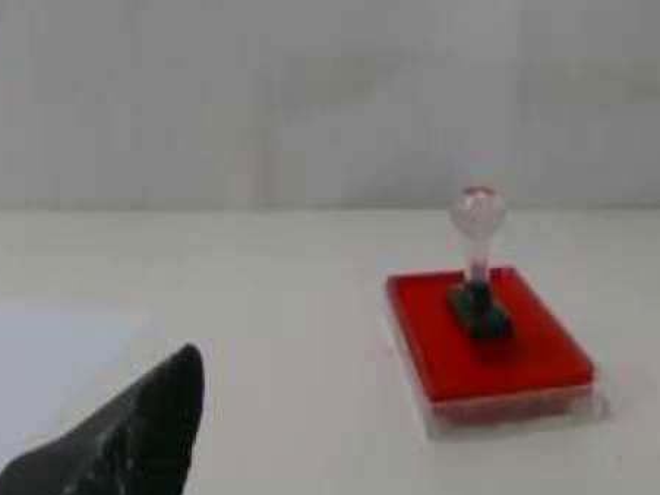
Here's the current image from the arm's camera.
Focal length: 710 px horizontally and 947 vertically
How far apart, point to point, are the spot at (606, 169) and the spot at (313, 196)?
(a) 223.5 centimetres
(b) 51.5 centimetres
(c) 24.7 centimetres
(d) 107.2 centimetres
(c) 24.7 centimetres
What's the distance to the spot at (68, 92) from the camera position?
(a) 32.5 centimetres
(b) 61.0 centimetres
(b) 61.0 centimetres
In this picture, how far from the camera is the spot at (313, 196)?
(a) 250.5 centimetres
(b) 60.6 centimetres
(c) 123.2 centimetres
(b) 60.6 centimetres
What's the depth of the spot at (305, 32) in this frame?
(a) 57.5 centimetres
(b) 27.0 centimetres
(a) 57.5 centimetres
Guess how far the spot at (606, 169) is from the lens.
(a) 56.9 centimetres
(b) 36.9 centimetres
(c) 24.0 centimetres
(a) 56.9 centimetres
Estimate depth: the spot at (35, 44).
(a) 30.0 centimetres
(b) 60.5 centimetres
(b) 60.5 centimetres
